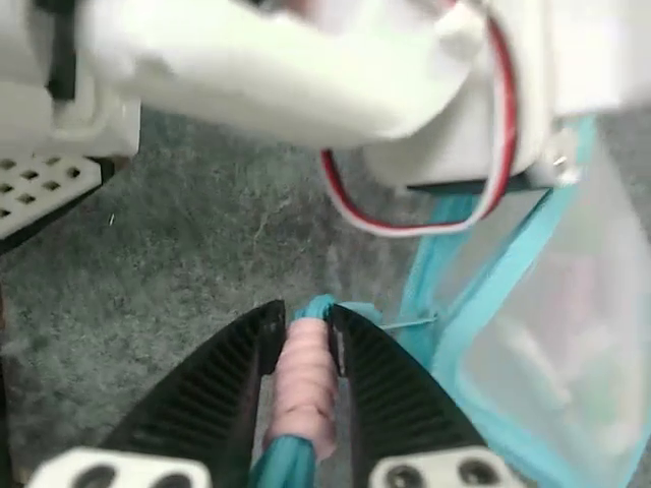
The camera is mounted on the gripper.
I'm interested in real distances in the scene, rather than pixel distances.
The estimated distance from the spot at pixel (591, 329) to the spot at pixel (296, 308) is 18.6 centimeters.
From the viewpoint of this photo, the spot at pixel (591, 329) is 28.6 centimeters away.
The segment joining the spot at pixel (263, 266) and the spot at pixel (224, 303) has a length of 2.7 centimeters.
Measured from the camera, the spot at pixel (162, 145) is 22.1 centimeters away.
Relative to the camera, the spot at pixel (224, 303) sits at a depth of 22.9 centimeters.
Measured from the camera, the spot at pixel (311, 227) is 23.8 centimeters away.
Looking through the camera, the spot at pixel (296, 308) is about 23.7 centimeters away.
